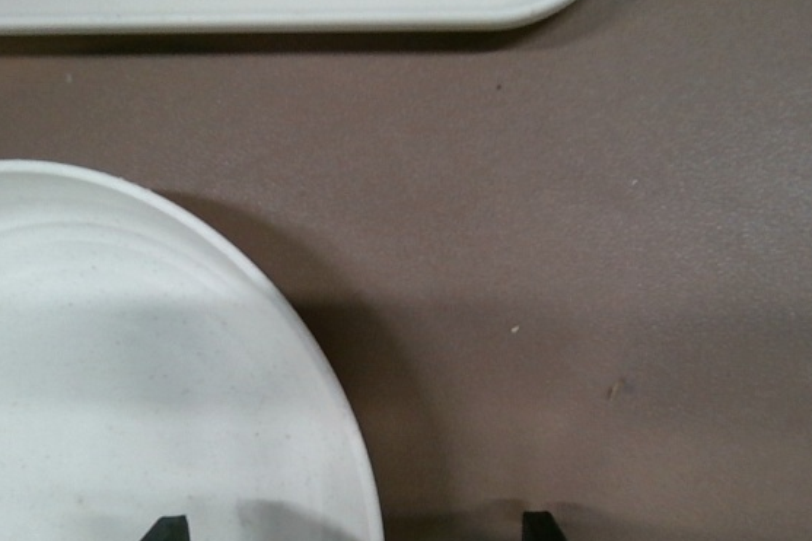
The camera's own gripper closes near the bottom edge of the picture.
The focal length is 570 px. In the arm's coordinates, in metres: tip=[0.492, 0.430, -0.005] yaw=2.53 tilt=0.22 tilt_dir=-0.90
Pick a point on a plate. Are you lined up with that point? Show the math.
Plate: at (123, 378)
Going straight down, the gripper lands at: (357, 524)
Error right in the picture ≈ -0.072 m
Error up in the picture ≈ 0.042 m
Picture right, in the arm's axes = (cos(yaw), sin(yaw)) = (cos(2.53), sin(2.53)) = (-0.819, 0.574)
Picture up, in the arm's axes = (-sin(yaw), cos(yaw)) = (-0.574, -0.819)
Move = error right × picture right + error up × picture up = -0.072 × (-0.819, 0.574) + 0.042 × (-0.574, -0.819) = (0.035, -0.076) m
Target = tip + move = (0.492, 0.430) + (0.035, -0.076) = (0.527, 0.354) m
Length of the move = √(0.035² + (-0.076)²) = 0.084 m
Lined up (within 0.02 m)? 0.084 ≥ 0.02, so no
